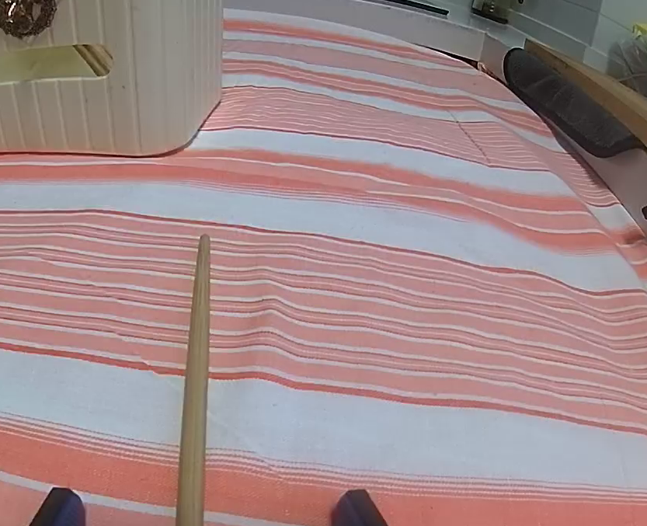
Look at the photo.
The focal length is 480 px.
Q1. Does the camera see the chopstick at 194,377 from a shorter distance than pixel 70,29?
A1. Yes.

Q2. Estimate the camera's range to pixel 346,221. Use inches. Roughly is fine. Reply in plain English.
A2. From the lens, pixel 346,221 is about 9in away.

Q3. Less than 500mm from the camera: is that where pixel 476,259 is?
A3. Yes.

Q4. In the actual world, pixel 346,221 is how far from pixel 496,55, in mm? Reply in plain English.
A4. The estimated distance from pixel 496,55 to pixel 346,221 is 494mm.

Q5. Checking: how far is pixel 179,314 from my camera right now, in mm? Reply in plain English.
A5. From where the picture was taken, pixel 179,314 is about 160mm away.

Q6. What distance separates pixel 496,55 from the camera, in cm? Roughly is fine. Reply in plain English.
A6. Measured from the camera, pixel 496,55 is 57cm away.

